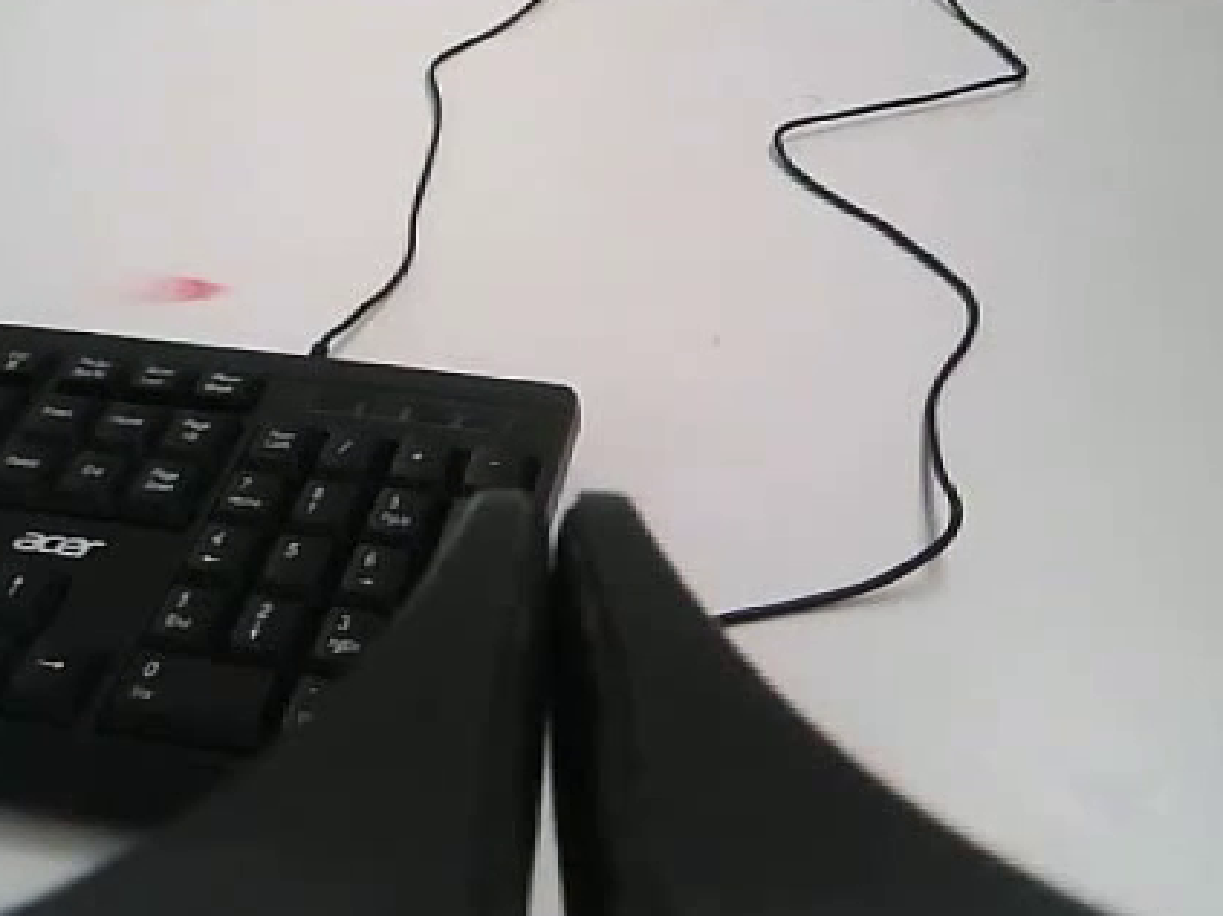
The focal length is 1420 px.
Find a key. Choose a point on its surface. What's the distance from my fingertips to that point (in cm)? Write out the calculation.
Where the fingertips would meet: pixel (551, 670), depth ≈ 12.0 cm
Key: pixel (172, 697), depth ≈ 29.5 cm
Ahead = object depth - fingertip depth = 29.5 - 12.0 = 17.5 cm
Right of the fingertips ≈ -7.6 cm
Down from the fingertips ≈ 5.4 cm
Total distance = sqrt(ahead^2 + right^2 + down^2) = sqrt(17.5^2 + (-7.6)^2 + 5.4^2) = 19.8 cm
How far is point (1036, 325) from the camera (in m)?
0.44
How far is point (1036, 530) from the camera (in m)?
0.37
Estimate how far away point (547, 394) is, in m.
0.38
